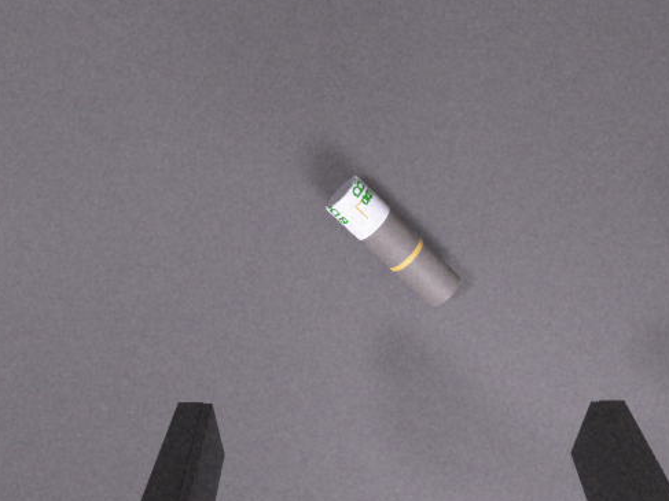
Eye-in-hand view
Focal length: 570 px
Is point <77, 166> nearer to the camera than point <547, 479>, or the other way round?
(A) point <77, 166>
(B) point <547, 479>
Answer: A
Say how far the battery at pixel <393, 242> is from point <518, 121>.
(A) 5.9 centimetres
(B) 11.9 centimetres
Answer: A
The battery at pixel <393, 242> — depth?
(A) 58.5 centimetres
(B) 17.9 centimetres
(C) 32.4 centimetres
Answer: B
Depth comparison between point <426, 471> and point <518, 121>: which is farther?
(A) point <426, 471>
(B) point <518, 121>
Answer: A
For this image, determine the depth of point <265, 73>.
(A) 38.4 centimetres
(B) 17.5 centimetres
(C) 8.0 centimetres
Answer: B
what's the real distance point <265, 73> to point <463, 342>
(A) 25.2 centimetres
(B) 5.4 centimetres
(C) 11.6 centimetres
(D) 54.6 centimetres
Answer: C
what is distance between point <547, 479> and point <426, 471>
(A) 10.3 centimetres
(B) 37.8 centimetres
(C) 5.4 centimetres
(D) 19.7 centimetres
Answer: C
